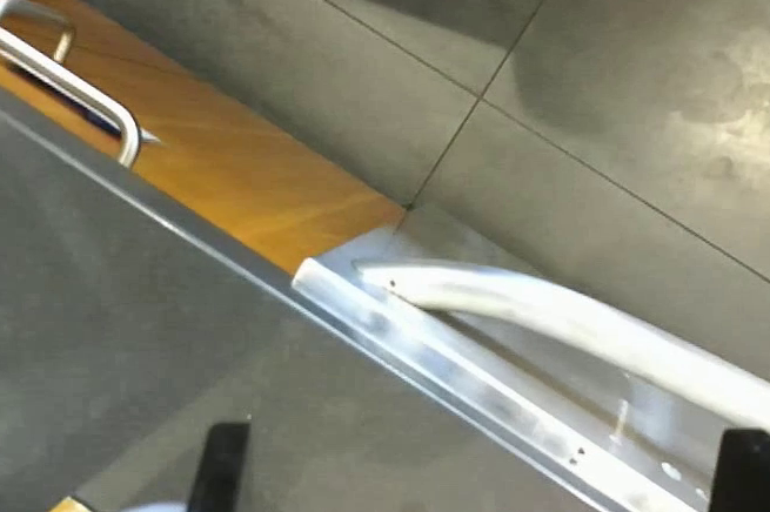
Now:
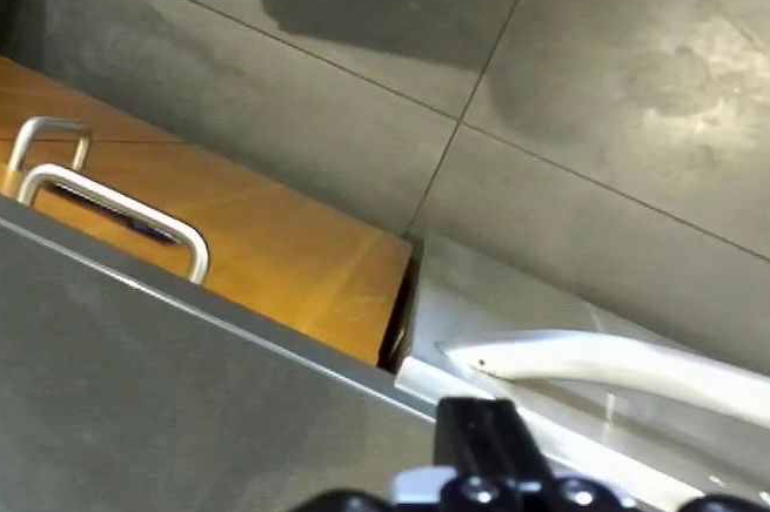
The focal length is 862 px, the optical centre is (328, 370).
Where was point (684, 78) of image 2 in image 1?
[715, 84]
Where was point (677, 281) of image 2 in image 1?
[678, 292]
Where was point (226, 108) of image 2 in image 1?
[250, 53]
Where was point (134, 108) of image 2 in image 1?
[159, 41]
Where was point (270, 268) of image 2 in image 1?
[232, 189]
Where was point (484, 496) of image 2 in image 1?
on the gripper
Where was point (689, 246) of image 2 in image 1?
[695, 258]
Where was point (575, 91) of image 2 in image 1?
[602, 83]
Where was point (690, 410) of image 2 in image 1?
[602, 366]
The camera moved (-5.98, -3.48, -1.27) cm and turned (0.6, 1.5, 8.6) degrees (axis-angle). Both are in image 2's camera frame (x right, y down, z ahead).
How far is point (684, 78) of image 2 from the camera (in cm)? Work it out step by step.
In image 1: (715, 84)
Lens distortion: small
Corrected for the turn = (715, 84) rotated by (-0.6, -1.5, -8.6) degrees = (641, 45)
Shift in x = 641 - 684 = -43 px
Pixels from centre = 641 - 328 = 313 px
Depth = (focal length * move right - pixels from centre * move ahead) / shift = (862 * (-5.98) - 313 * (-1.27)) / (-43) = (-5154.76 - (-397.51)) / (-43) = -4757.25 / (-43) = 110.6 cm
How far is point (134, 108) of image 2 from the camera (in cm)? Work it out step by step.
In image 1: (159, 41)
Lens distortion: small
Corrected for the turn = (159, 41) rotated by (-0.6, -1.5, -8.6) degrees = (89, 80)
Shift in x = 89 - 134 = -45 px
Pixels from centre = 89 - 328 = -239 px
Depth = (focal length * move right - pixels from centre * move ahead) / shift = (862 * (-5.98) - (-239) * (-1.27)) / (-45) = (-5154.76 - 303.53) / (-45) = -5458.29 / (-45) = 121.3 cm
